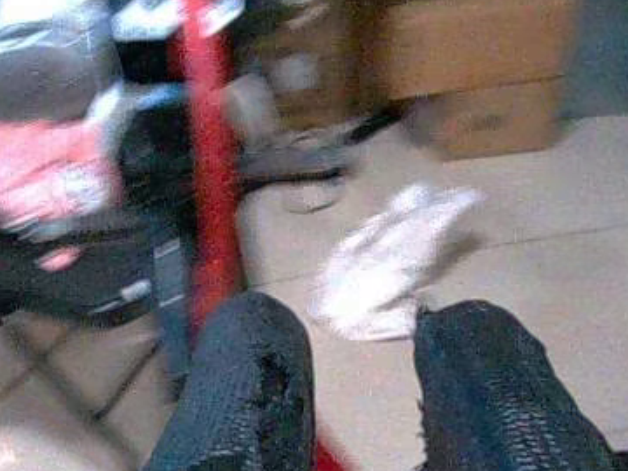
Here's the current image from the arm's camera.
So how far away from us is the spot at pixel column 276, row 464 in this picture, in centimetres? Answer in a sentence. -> The z-distance from the camera to the spot at pixel column 276, row 464 is 6.8 cm.
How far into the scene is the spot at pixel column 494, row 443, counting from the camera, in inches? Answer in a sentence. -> From the lens, the spot at pixel column 494, row 443 is about 2.5 in away.
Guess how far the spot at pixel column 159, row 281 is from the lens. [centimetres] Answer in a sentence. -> Looking through the camera, the spot at pixel column 159, row 281 is about 22.4 cm away.
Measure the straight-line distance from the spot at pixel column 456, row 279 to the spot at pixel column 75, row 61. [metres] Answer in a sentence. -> The 3D distance between the spot at pixel column 456, row 279 and the spot at pixel column 75, row 61 comes to 1.243 m.
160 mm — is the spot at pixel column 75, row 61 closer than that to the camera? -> no
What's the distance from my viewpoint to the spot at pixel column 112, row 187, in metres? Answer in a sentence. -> Looking through the camera, the spot at pixel column 112, row 187 is about 0.241 m away.
